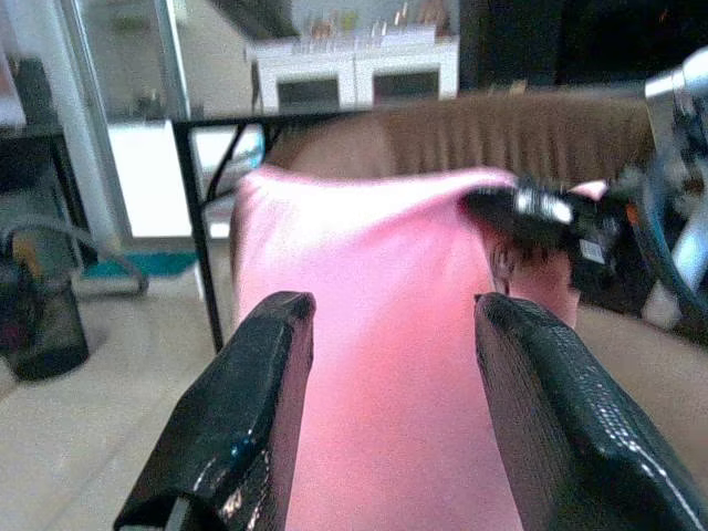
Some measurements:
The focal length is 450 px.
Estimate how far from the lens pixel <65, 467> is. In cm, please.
91.3

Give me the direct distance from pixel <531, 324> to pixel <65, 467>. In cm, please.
112.3

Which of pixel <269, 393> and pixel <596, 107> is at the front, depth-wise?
pixel <269, 393>

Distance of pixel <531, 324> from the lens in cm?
7.5

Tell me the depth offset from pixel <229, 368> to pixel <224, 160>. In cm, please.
106.7

